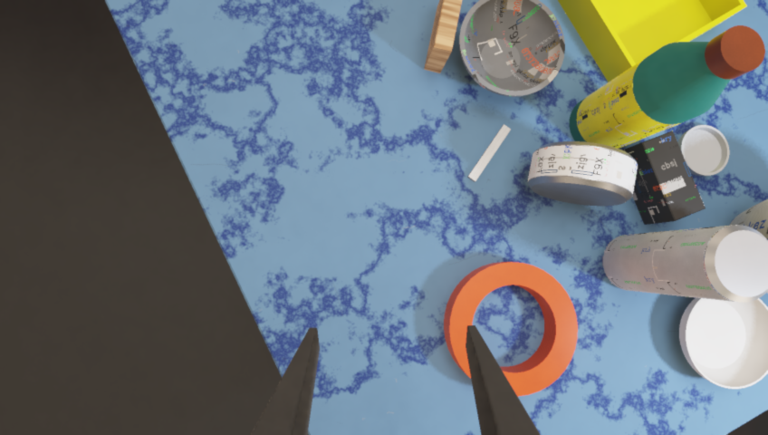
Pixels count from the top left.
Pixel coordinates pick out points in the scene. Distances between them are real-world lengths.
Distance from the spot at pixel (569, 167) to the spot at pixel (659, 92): 80 mm
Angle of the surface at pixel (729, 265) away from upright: 90 degrees
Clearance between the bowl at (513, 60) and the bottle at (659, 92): 38 mm
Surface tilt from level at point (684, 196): 0 degrees
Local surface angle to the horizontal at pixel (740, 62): 0 degrees
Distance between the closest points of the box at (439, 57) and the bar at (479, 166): 78 mm
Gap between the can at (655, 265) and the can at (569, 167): 33 mm
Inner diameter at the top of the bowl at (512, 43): 89 mm
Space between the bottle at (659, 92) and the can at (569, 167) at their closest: 20 mm
